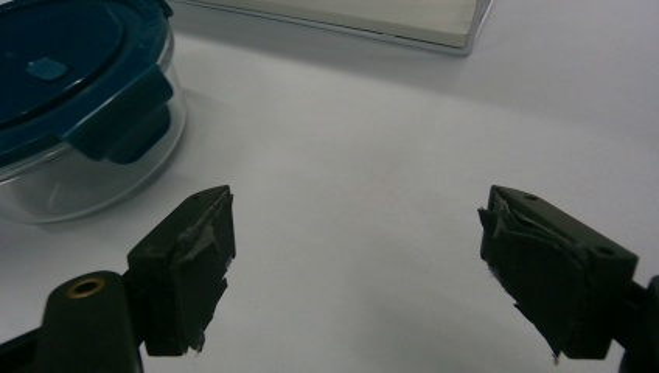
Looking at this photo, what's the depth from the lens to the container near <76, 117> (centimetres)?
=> Depth: 13.3 centimetres.
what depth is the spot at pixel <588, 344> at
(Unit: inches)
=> Depth: 2.6 inches.
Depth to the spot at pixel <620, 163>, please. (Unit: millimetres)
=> Approximately 172 millimetres.
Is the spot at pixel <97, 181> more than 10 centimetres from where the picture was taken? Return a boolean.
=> True
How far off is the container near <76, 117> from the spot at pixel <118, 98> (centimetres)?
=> roughly 1.7 centimetres
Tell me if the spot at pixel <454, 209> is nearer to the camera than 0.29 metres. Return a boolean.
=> True
